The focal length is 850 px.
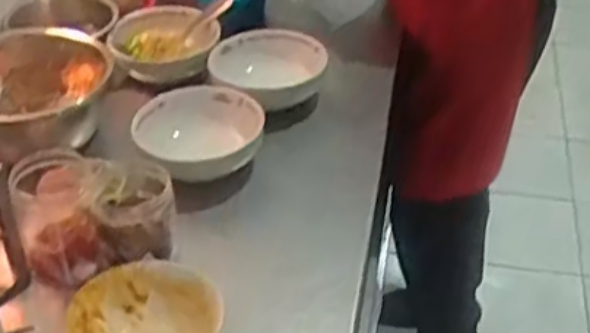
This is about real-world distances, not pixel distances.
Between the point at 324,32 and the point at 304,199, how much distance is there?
531 millimetres

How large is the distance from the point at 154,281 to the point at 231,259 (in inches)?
7.75

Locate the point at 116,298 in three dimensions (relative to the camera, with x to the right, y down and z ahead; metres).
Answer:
(-0.190, 0.141, 0.895)

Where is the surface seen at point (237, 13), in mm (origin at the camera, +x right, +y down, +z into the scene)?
(-98, -259, 1449)

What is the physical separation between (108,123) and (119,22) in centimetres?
16.4

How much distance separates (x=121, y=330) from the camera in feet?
2.92

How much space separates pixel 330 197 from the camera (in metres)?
1.30

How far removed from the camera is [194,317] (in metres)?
0.90

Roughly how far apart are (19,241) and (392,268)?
109.5cm

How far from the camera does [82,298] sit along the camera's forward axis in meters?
0.88

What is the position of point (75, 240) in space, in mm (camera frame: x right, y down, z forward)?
(-249, 84, 952)

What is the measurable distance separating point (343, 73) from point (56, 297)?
21.32 inches

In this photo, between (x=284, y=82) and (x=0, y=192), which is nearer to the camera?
(x=0, y=192)

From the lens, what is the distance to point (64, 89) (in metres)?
1.22

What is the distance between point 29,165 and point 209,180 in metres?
0.23

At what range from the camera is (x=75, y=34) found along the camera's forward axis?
1.23m

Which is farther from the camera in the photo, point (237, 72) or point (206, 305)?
point (237, 72)

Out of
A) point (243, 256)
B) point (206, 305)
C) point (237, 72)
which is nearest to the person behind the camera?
point (206, 305)

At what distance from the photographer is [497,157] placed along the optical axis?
1765 mm

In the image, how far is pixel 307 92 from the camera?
1229mm

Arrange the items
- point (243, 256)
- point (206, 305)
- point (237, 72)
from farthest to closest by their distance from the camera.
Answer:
1. point (237, 72)
2. point (243, 256)
3. point (206, 305)

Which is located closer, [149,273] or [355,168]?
[149,273]

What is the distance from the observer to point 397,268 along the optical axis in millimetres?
1915
